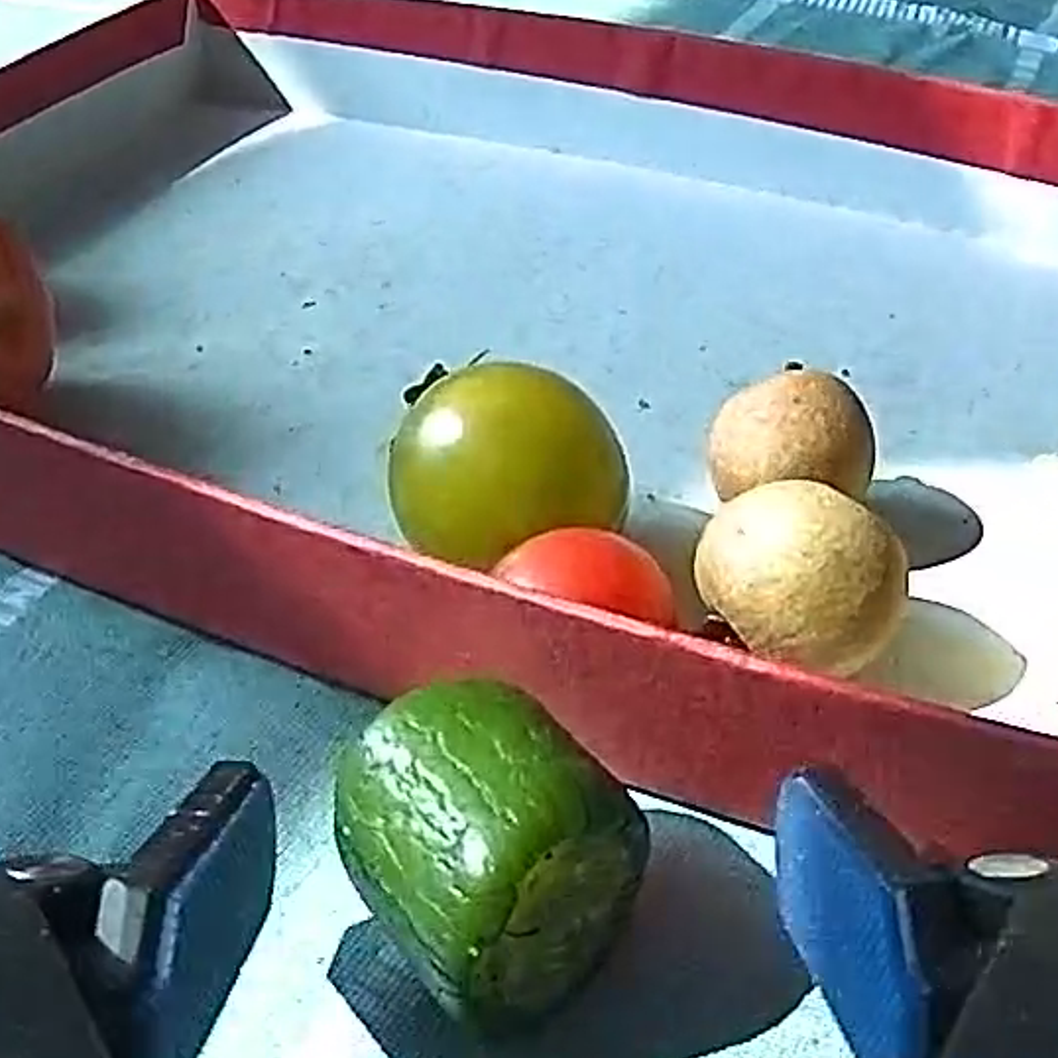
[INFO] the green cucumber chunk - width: 3 centimeters
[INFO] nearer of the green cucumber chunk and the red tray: the green cucumber chunk
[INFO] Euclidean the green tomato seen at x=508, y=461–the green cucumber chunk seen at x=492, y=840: 7 centimeters
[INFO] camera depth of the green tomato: 21 centimeters
